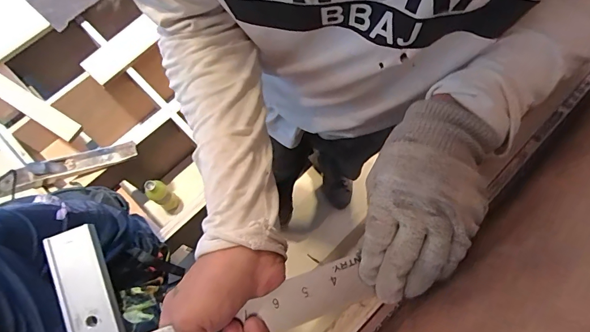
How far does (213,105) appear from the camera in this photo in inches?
12.84

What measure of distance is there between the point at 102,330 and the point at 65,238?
0.08 meters

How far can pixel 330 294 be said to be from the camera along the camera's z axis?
0.30 meters

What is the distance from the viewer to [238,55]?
362mm

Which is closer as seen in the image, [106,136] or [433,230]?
[433,230]

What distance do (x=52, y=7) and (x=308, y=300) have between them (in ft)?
4.10

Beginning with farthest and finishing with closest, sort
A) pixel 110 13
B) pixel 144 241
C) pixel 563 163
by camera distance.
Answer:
pixel 110 13, pixel 144 241, pixel 563 163

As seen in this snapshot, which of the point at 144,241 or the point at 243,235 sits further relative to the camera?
the point at 144,241

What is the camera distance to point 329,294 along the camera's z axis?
300 millimetres

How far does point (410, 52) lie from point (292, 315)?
23.1 centimetres

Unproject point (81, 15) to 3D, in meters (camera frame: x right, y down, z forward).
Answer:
(-0.664, -0.464, 1.189)

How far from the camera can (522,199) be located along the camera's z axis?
0.30 m

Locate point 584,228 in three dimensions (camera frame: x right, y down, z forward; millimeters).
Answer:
(152, 33, 195)

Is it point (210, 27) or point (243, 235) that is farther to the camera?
point (210, 27)

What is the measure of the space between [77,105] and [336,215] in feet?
3.00

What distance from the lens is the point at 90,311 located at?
28.3cm

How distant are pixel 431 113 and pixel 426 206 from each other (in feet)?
0.27

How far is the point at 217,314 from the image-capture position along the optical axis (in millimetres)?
256

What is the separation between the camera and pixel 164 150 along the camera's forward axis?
4.212ft

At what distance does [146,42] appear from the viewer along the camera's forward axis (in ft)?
4.12

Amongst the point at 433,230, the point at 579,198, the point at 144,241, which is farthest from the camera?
the point at 144,241

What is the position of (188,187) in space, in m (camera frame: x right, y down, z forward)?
(-0.399, 0.082, 1.402)

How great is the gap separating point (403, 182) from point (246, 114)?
152 mm
